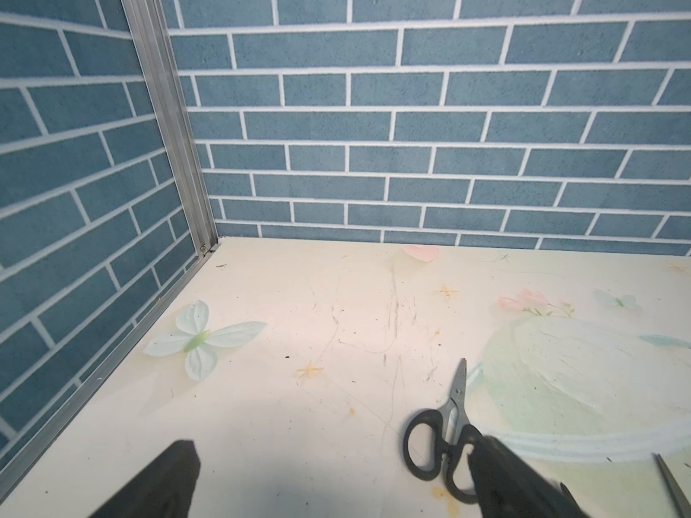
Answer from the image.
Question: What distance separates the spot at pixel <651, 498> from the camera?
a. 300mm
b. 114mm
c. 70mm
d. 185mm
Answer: d

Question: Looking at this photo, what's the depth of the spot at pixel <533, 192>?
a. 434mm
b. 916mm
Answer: a

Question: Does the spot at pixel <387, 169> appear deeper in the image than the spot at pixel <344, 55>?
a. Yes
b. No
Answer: a

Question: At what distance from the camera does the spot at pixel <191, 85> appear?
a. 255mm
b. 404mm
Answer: b

